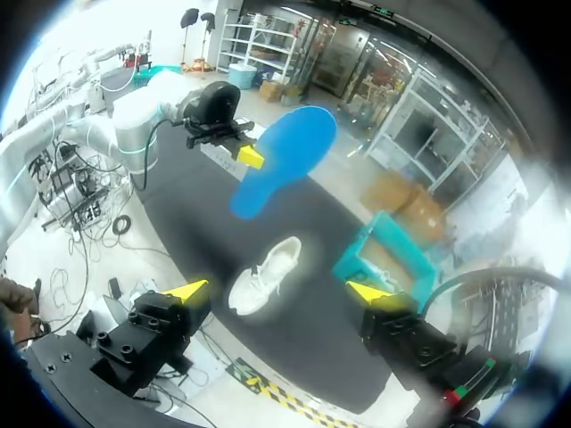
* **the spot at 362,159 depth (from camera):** 2.73 metres
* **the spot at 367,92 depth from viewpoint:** 3.66 metres
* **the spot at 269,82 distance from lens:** 2.79 metres
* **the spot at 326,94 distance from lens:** 4.41 metres
